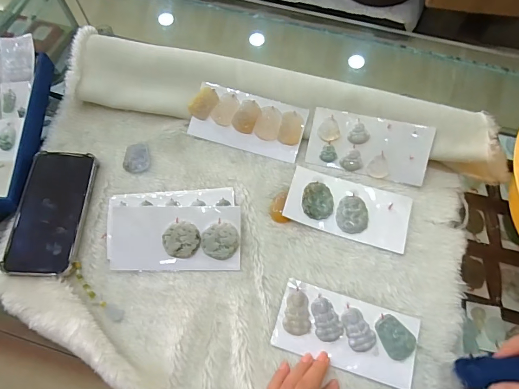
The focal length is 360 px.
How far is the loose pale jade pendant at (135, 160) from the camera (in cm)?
48.4
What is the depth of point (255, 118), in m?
0.49
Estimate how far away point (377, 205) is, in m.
0.45
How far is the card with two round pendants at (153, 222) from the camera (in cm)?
43.1
